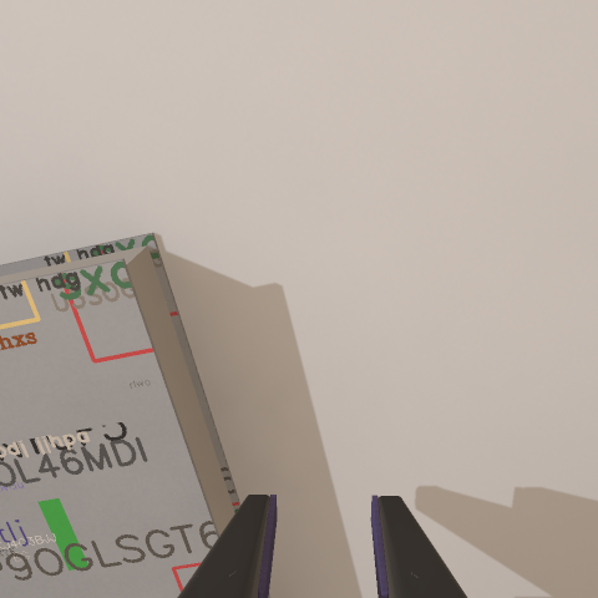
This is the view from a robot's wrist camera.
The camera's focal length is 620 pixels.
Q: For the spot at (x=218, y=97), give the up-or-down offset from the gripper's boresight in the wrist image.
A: up 6.8 cm
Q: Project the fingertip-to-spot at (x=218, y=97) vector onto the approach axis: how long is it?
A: 2.4 cm
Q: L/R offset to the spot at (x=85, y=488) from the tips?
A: left 4.5 cm
